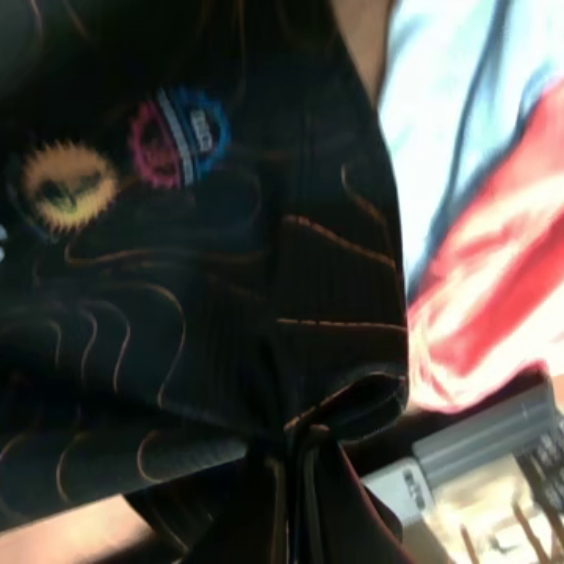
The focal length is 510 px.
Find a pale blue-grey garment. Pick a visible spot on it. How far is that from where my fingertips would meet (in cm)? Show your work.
Where the fingertips would meet: pixel (290, 466), depth ~ 9.5 cm
Pale blue-grey garment: pixel (478, 52), depth ~ 21.8 cm
Forward = object depth - fingertip depth = 21.8 - 9.5 = 12.3 cm
Right of the fingertips ~ 8.1 cm
Down from the fingertips ~ -13.3 cm
Distance = sqrt(forward**2 + right**2 + down**2) = sqrt(12.3**2 + 8.1**2 + (-13.3)**2) = 19.8 cm
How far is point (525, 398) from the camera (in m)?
0.340
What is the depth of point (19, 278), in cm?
22.2
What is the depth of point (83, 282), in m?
0.231
